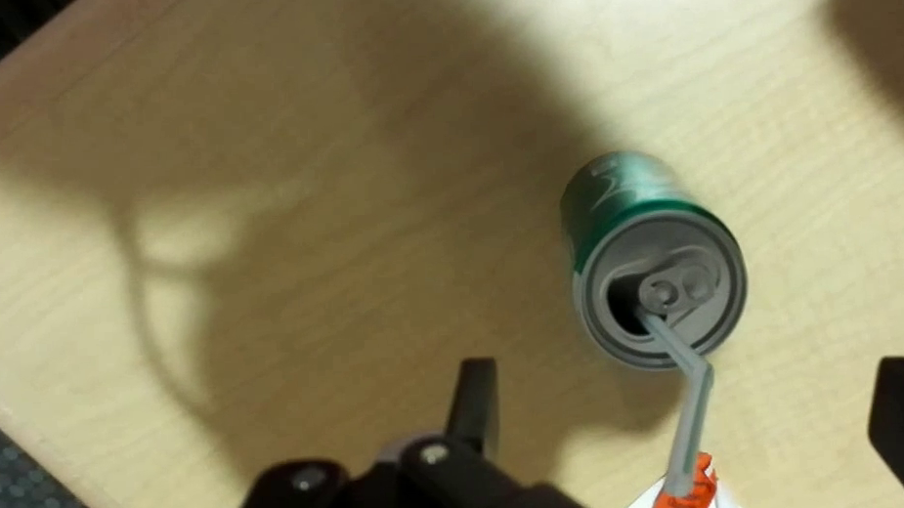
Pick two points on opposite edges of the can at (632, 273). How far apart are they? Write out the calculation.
Real span: about 5.2 cm
Opposite edges: (582, 322), (702, 206)
Apparent span = sqrt((702 - 582)^2 + (322 - 206)^2) = 167 px
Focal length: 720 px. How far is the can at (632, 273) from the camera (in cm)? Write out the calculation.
Distance from the camera = focal length * real span / apparent span = 720 * 5.2 / 167 = 22.4 cm
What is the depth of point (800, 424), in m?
0.367
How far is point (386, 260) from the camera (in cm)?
32.8
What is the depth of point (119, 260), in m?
0.323
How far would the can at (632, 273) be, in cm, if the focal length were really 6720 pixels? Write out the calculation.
Distance from the camera = focal length * real span / apparent span = 6720 * 5.2 / 167 = 209.2 cm
